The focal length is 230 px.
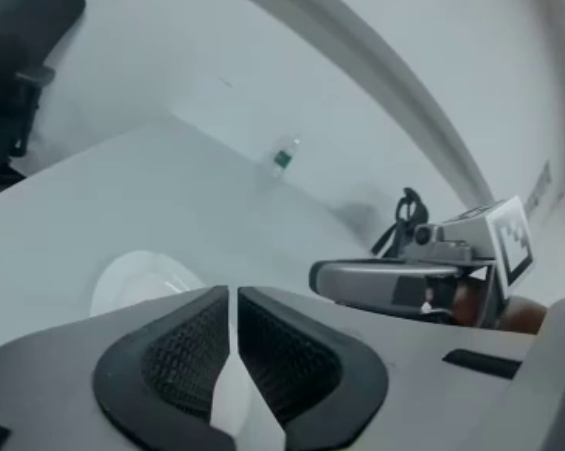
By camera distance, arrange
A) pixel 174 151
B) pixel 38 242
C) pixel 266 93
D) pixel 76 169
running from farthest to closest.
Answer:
pixel 266 93 > pixel 174 151 > pixel 76 169 > pixel 38 242

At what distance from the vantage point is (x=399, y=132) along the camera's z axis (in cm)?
108.5

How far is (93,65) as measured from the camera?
58.4 centimetres

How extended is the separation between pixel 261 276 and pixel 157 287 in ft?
0.545

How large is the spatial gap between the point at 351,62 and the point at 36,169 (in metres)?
1.563

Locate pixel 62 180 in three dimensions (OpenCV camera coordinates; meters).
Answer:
(-0.253, -0.041, 0.195)

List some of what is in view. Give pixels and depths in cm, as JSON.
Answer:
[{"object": "plate", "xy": [134, 279], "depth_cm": 17.9}]

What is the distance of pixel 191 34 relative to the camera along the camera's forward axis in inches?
25.20

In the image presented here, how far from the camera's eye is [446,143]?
1186mm

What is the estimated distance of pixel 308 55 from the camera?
0.793 meters

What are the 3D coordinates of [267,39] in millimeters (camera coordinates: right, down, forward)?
(-25, -705, 724)

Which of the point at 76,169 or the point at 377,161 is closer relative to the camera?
the point at 76,169

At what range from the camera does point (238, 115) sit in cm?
85.8

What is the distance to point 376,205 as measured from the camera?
1278 millimetres

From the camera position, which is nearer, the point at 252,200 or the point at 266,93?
the point at 252,200

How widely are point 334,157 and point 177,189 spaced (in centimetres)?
85.2

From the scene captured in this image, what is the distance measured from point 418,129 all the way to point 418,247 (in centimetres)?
116.2

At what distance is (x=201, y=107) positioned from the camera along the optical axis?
802 mm
